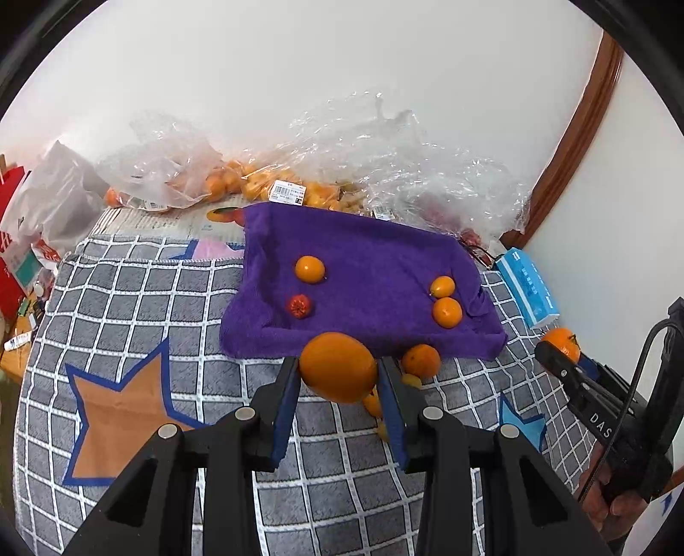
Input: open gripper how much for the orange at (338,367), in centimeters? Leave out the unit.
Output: 4
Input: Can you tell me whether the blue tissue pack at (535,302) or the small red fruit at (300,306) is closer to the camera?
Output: small red fruit
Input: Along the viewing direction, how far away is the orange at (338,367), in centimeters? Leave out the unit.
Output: 11
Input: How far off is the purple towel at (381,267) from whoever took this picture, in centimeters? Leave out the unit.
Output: 37
